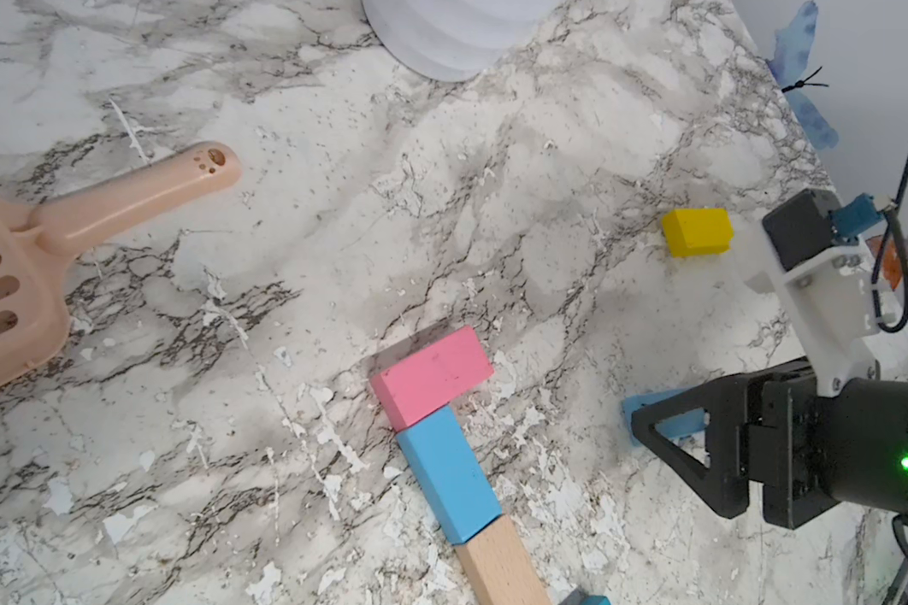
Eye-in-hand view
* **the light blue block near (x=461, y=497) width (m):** 0.030
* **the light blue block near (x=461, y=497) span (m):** 0.058
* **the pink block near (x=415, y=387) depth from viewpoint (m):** 0.285
